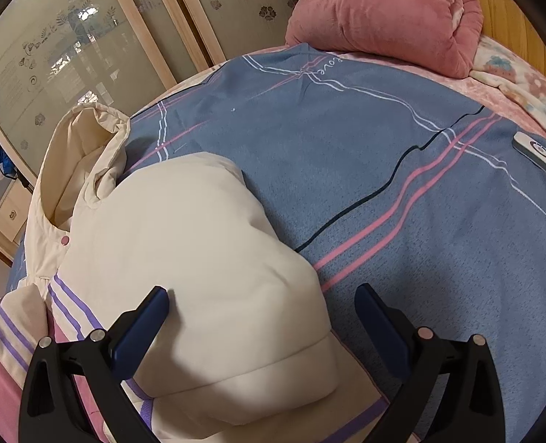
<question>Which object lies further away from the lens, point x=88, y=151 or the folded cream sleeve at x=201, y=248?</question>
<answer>Point x=88, y=151</answer>
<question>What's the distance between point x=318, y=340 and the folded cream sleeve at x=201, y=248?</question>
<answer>Approximately 7.5 cm</answer>
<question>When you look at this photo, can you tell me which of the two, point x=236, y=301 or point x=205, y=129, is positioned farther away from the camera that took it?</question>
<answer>Point x=205, y=129</answer>
